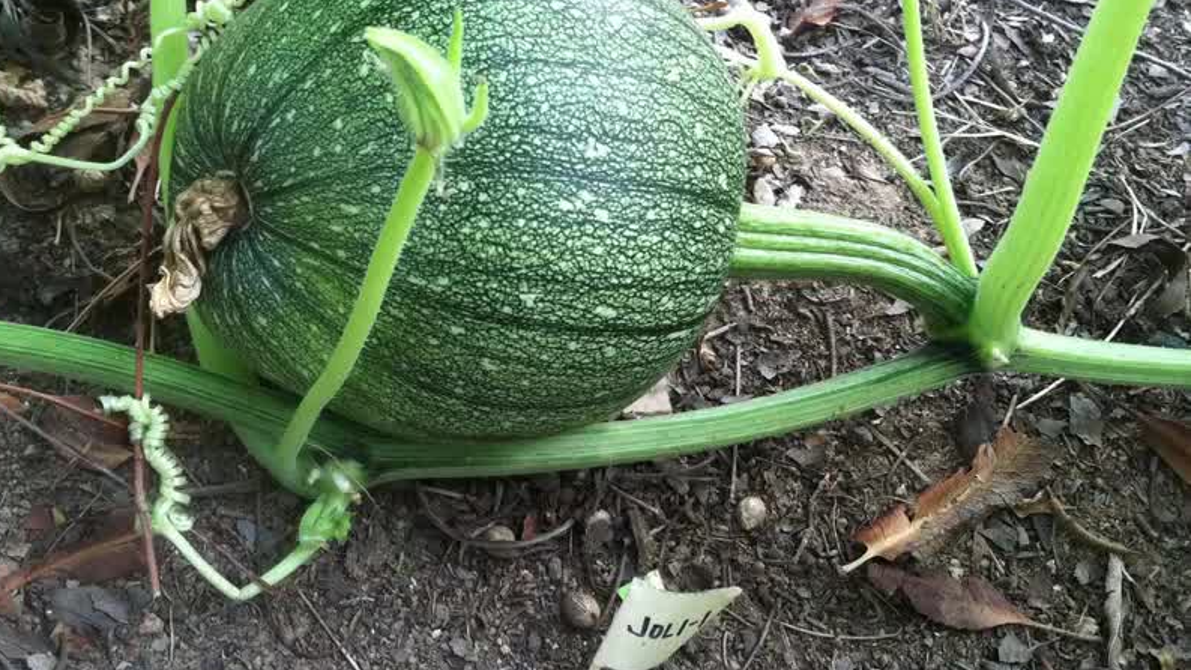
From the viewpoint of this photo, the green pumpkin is 21.4 in away.
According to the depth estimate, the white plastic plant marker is 22.9 in from the camera.
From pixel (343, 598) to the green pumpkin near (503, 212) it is 6.7 in.
